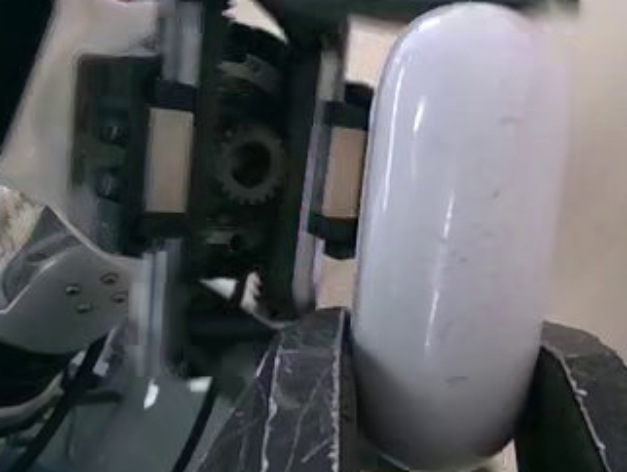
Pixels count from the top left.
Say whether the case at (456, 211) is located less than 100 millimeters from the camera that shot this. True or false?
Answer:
True.
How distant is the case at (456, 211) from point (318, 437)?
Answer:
Approximately 26 millimeters.
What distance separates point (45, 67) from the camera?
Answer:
Approximately 156 millimeters.
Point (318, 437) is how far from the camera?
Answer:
Approximately 66 millimeters.
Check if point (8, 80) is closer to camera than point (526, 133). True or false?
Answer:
False.
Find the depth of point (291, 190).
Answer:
Approximately 156 millimeters.
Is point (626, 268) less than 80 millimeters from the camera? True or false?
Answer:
False.
